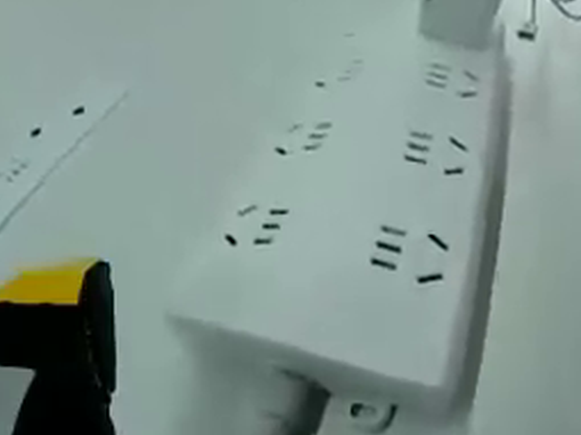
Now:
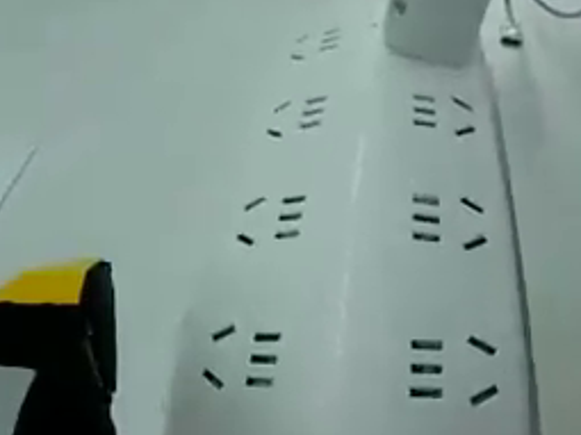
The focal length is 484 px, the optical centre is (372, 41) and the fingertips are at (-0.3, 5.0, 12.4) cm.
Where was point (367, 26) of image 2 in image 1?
[409, 15]
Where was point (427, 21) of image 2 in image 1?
[447, 8]
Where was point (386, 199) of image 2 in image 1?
[390, 131]
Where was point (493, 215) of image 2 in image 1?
[473, 153]
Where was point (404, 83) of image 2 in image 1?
[426, 55]
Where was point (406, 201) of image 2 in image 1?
[405, 134]
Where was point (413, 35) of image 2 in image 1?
[436, 19]
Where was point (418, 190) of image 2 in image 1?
[416, 127]
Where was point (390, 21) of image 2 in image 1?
[423, 10]
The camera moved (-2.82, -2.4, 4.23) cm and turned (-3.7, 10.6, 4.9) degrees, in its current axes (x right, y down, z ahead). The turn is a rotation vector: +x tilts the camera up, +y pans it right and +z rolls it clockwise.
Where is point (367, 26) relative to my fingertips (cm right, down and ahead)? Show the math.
Match in image 1: (409, 15)
Lens distortion: small
Without the rotation = (409, 15) rotated by (3.7, -10.6, -4.9) degrees = (315, -16)
Disparity in x = 315 − 367 = -52 px
Pixels from centre = 315 − 372 = -57 px
Depth = (focal length × move right − pixels from centre × move ahead) ÷ disparity = (484 × (-2.82) − (-57) × 4.23) ÷ (-52) = (-1364.88 − (-241.11)) ÷ (-52) = -1123.77 ÷ (-52) = 21.6 cm
Right of the camera = (x − centre x) × depth ÷ focal length = (367 − 372) × 21.6 ÷ 484 = -0.2 cm
Down from the camera = (y − centre y) × depth ÷ focal length = (26 − 41) × 21.6 ÷ 484 = -0.7 cm
Offset = (right, down, depth) − fingertips = (-0.2, -0.7, 21.6) − (-0.3, 5.0, 12.4) = (0.1, -5.7, 9.2) cm
Between the fingers? no
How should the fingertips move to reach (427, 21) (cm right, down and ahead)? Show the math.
Match in image 1: (447, 8)
Lens distortion: small
Without the rotation = (447, 8) rotated by (3.7, -10.6, -4.9) degrees = (353, -26)
Disparity in x = 353 − 427 = -74 px
Pixels from centre = 353 − 372 = -19 px
Depth = (focal length × move right − pixels from centre × move ahead) ÷ disparity = (484 × (-2.82) − (-19) × 4.23) ÷ (-74) = (-1364.88 − (-80.37)) ÷ (-74) = -1284.51 ÷ (-74) = 17.4 cm
Right of the camera = (x − centre x) × depth ÷ focal length = (427 − 372) × 17.4 ÷ 484 = 2.0 cm
Down from the camera = (y − centre y) × depth ÷ focal length = (21 − 41) × 17.4 ÷ 484 = -0.7 cm
Offset = (right, down, depth) − fingertips = (2.0, -0.7, 17.4) − (-0.3, 5.0, 12.4) = (2.3, -5.7, 5.0) cm
Between the fingers? no
